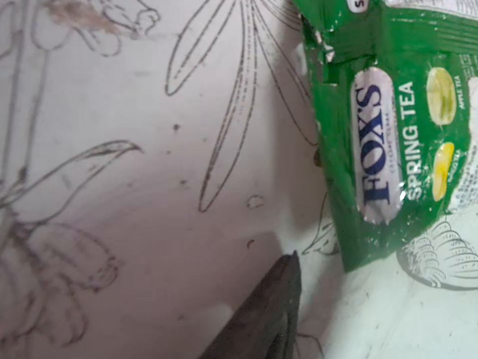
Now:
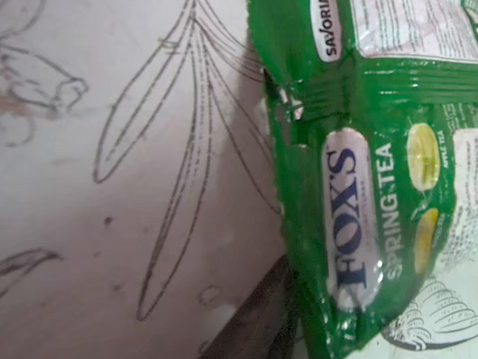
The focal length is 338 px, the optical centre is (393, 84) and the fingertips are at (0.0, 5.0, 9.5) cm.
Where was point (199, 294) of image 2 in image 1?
[247, 200]
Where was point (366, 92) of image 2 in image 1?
[391, 36]
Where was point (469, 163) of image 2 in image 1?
out of view
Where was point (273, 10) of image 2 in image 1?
out of view
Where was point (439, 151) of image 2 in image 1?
[456, 93]
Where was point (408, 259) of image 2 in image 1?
[426, 184]
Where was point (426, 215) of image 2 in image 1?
[443, 147]
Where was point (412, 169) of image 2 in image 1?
[431, 106]
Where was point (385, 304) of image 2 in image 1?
[406, 222]
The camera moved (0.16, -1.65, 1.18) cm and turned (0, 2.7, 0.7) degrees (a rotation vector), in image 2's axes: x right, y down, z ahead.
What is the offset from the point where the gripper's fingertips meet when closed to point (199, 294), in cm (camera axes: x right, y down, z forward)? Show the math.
Same point in image 1: (247, 200)
Lens distortion: small
Corrected for the turn = (247, 200) rotated by (0, -2.7, -0.7) degrees = (229, 204)
Disparity in y = 204 - 294 = -90 px
Pixels from centre = 204 - 84 = 120 px
Depth = (focal length × move down - pixels from centre × move ahead) / disparity = (338 × (-1.65) - 120 × 1.18) / (-90) = (-557.7 - 141.6) / (-90) = -699.3 / (-90) = 7.8 cm
Right of the camera ≈ -4.5 cm
Down from the camera ≈ 4.6 cm
From the fingertips = (right, down, depth) - fingertips = (-4.5, 4.6, 7.8) - (0.0, 5.0, 9.5) = (-4.5, -0.4, -1.7) cm
Between the fingers? maybe
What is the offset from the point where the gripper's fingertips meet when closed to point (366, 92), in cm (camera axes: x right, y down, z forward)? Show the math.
Same point in image 1: (391, 36)
Lens distortion: small
Corrected for the turn = (391, 36) rotated by (0, -2.7, -0.7) degrees = (374, 36)
Disparity in y = 36 - 92 = -56 px
Pixels from centre = 36 - 84 = -48 px
Depth = (focal length × move down - pixels from centre × move ahead) / disparity = (338 × (-1.65) - (-48) × 1.18) / (-56) = (-557.7 - (-56.64)) / (-56) = -501.06 / (-56) = 8.9 cm
Right of the camera = (x - centre x) × depth / focal length = (366 - 393) × 8.9 / 338 = -0.7 cm
Down from the camera = (y - centre y) × depth / focal length = (92 - 84) × 8.9 / 338 = 0.2 cm
From the fingertips = (right, down, depth) - fingertips = (-0.7, 0.2, 8.9) - (0.0, 5.0, 9.5) = (-0.7, -4.8, -0.6) cm
Between the fingers? no
